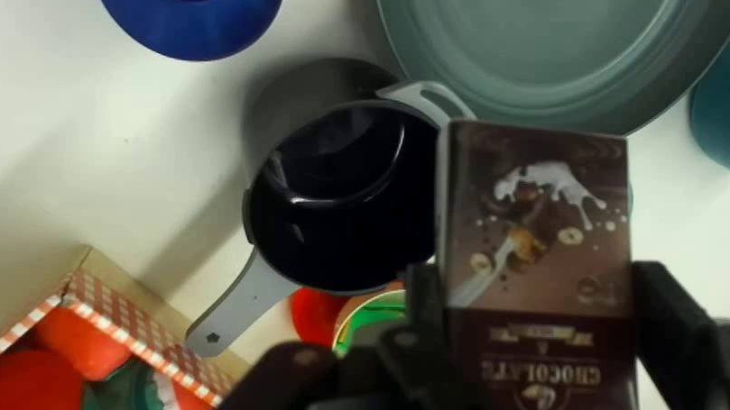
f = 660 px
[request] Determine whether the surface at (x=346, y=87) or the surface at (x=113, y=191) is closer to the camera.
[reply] The surface at (x=346, y=87).
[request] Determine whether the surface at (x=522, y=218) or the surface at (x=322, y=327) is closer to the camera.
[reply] The surface at (x=522, y=218).
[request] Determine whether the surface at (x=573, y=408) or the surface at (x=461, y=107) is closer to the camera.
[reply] The surface at (x=573, y=408).
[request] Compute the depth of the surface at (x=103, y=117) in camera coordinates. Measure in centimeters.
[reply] 37.5cm.
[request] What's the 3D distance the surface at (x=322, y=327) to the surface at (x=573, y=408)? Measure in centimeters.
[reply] 31.9cm.
